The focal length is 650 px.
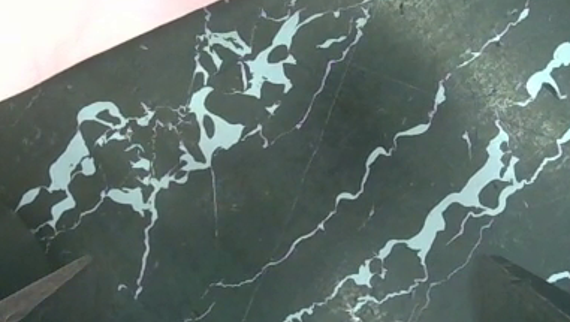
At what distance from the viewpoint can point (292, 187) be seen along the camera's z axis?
282mm

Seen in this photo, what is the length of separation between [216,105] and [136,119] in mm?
36

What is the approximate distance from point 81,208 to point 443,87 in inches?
6.68

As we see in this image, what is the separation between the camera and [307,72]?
27.2 cm

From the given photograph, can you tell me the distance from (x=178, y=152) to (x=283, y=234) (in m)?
0.059

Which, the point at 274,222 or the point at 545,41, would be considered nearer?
the point at 545,41

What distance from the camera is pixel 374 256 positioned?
0.927ft

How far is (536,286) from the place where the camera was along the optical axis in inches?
4.52

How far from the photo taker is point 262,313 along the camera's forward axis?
11.61 inches

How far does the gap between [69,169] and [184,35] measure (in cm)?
8.2

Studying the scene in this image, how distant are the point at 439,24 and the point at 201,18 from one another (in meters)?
0.098

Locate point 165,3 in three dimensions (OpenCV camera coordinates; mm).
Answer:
(-46, -61, 256)

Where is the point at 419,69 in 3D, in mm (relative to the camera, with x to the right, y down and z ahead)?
(55, -37, 266)

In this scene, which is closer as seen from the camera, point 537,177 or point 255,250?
point 537,177

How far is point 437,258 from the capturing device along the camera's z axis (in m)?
0.278

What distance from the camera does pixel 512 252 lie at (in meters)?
0.273

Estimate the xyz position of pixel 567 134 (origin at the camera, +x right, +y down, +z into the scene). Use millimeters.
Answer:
(115, -11, 261)

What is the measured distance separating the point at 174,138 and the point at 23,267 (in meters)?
0.085

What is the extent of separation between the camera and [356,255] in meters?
0.283

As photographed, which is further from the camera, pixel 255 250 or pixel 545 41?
pixel 255 250

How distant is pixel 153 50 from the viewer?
0.280 meters
